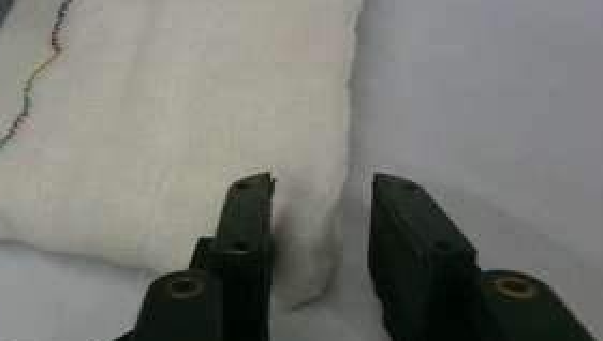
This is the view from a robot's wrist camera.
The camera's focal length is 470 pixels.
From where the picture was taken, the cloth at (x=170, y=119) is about 0.115 m away.
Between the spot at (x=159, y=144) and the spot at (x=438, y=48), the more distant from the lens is the spot at (x=438, y=48).
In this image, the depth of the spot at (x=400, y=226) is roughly 0.078 m.
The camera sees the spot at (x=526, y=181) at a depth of 0.115 m.
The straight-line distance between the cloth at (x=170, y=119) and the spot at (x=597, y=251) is 0.103 m.
